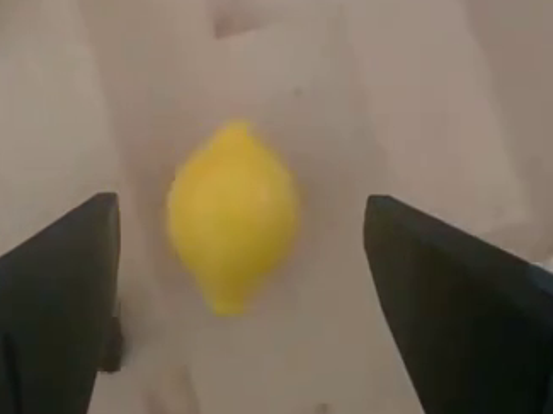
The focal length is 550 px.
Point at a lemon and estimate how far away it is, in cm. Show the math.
Position in the image: (233, 193)
Opposite edges: (183, 164), (276, 267)
Apparent size = sqrt((276 - 183)^2 + (267 - 164)^2) = 139 px
Real size: about 4.5 cm
Depth = focal length * real size / apparent size = 550 * 4.5 / 139 = 17.8 cm
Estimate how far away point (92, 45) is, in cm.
21.1
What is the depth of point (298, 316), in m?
0.20
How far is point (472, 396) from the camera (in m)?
0.07
